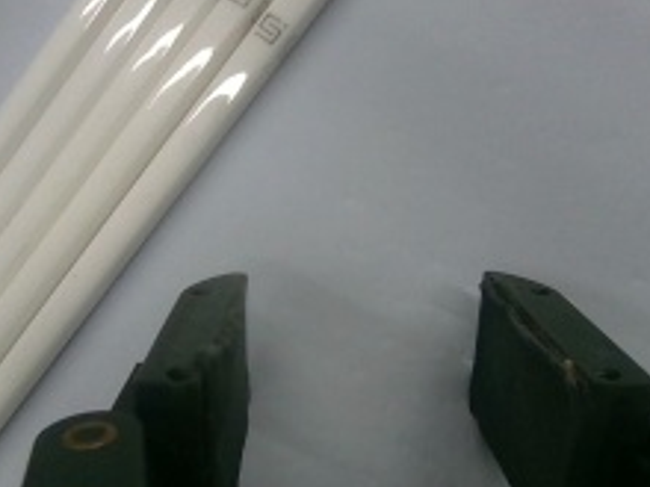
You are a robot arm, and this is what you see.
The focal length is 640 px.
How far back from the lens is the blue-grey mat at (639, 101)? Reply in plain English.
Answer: About 4.7 inches.
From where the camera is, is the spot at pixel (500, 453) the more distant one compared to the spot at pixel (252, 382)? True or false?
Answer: False
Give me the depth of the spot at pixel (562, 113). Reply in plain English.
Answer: 4.7 inches, roughly.
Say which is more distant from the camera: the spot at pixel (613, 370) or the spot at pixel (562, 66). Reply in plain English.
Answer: The spot at pixel (562, 66).
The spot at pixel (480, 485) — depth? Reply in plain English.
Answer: It's 4.1 inches away.
